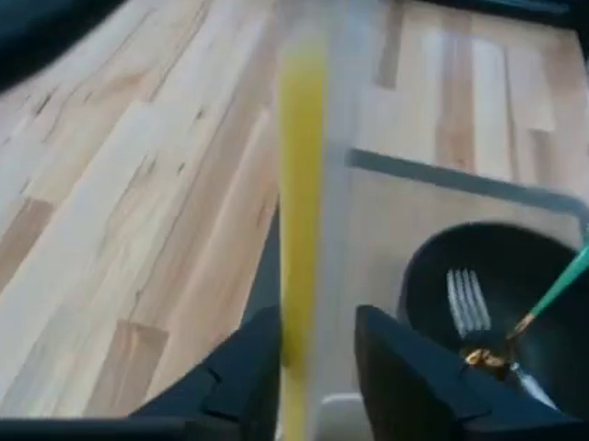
Tool tip moves 0.085 m along its heading. Still short of the fork at x=468, y=302 afterwards?
Yes
distance from fingertips to the green-handled utensil at x=575, y=266, in m?
0.274
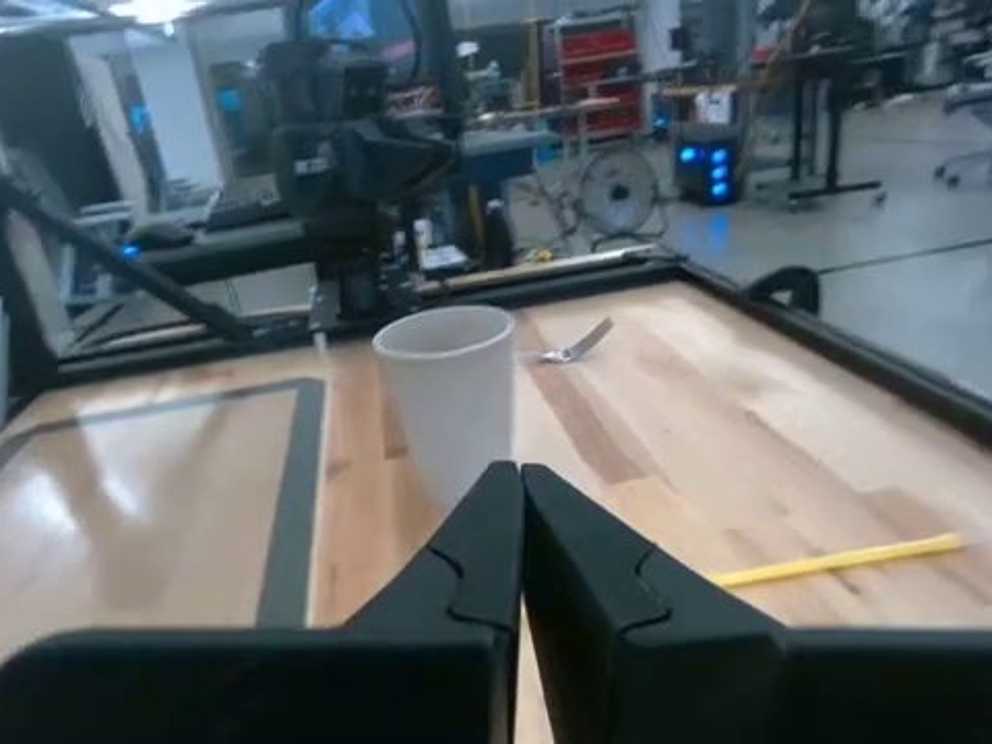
Tool tip moves 0.3 m along its heading. Still short of the cup at x=445, y=399 afterwards?
No
